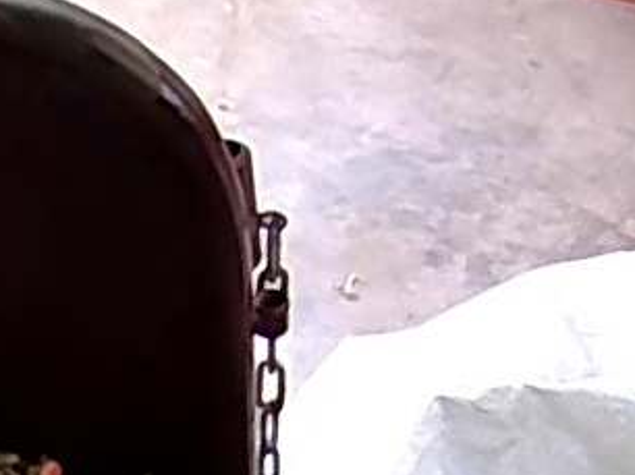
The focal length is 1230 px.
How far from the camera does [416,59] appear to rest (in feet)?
5.119

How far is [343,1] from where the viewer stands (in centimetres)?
169.1

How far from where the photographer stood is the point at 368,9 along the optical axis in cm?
166.4

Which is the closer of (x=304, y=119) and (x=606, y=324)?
(x=606, y=324)

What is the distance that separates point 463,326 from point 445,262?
31.7 centimetres

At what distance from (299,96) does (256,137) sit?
0.379ft

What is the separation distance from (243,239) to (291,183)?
97.1 centimetres

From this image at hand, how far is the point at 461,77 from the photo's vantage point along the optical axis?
152.2 centimetres

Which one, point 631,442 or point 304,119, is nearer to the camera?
point 631,442

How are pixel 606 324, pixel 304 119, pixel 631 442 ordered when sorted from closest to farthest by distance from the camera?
pixel 631 442, pixel 606 324, pixel 304 119

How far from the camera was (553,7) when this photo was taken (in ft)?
5.442

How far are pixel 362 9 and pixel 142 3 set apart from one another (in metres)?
0.296

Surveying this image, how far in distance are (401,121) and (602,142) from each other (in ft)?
0.785

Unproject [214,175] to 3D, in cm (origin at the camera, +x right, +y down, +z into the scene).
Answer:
(-3.0, -1.8, 36.0)

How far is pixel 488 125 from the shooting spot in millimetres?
1450

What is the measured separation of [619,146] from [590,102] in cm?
8.7

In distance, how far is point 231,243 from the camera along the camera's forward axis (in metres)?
0.381

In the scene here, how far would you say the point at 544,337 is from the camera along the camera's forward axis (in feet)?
2.990

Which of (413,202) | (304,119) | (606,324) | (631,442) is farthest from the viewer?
(304,119)

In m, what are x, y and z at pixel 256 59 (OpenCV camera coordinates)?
(-0.077, -0.226, 1.564)

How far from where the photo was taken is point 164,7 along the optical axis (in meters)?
1.645

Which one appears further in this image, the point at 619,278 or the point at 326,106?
the point at 326,106

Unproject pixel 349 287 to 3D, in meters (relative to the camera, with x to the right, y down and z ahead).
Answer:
(0.032, 0.050, 1.231)
